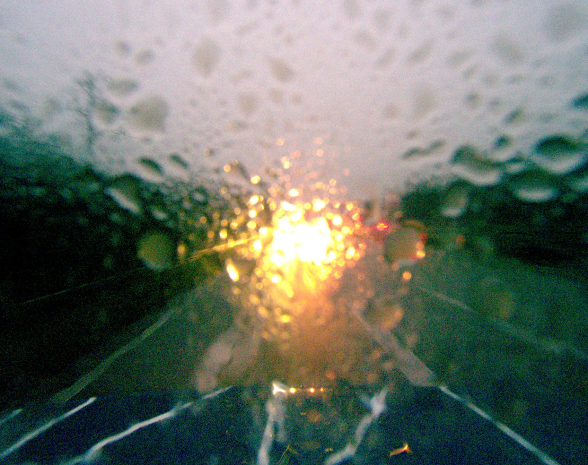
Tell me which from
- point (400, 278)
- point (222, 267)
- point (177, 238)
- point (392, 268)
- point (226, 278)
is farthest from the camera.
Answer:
point (177, 238)

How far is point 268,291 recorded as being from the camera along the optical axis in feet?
26.9

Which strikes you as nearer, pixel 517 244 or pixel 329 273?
pixel 329 273

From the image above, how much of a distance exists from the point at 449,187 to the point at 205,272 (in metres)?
77.5

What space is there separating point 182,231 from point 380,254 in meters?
16.8

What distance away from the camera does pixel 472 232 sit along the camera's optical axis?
17275mm

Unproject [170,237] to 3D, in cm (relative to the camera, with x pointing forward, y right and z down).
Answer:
(2439, -981, 42)

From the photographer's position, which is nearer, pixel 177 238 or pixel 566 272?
pixel 566 272

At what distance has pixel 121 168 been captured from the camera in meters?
21.7

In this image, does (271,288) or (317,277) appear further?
(317,277)

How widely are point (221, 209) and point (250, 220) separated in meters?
7.29

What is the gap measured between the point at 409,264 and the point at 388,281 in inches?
152

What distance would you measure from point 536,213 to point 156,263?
47.5 m

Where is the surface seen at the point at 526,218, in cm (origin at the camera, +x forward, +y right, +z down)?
(4321, 3066, -191)

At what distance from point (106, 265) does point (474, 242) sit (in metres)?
19.2

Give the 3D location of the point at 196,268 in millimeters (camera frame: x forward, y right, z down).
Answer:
(12246, -3899, 1403)

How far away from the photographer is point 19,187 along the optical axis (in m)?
14.5

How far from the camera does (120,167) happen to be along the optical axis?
21605mm

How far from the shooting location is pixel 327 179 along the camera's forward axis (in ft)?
9.27

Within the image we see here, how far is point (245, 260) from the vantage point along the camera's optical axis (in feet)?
52.0

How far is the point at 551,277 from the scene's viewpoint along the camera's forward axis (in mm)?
9081

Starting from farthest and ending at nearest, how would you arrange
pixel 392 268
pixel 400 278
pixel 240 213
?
pixel 240 213 > pixel 392 268 > pixel 400 278

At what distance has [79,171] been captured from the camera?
15658 mm
